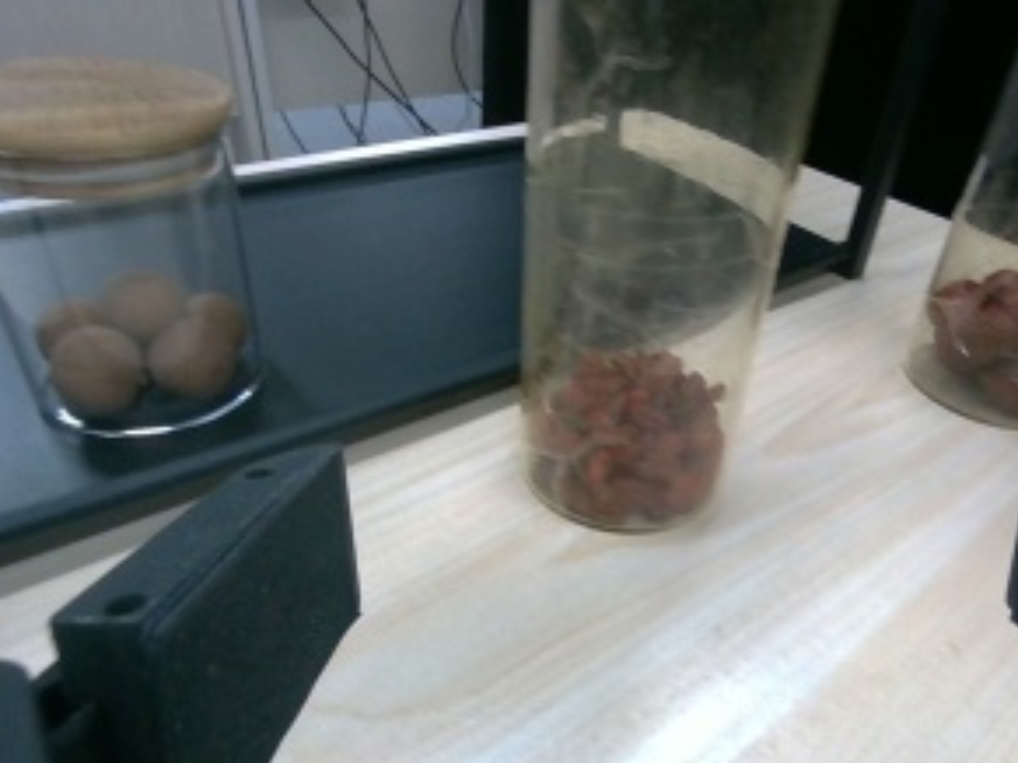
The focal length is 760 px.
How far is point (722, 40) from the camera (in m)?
0.14
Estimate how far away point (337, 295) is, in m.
0.29
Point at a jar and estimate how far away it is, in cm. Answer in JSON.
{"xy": [78, 148], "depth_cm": 17.0}
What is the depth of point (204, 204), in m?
0.20
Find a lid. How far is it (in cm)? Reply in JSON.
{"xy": [47, 110], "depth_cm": 17.6}
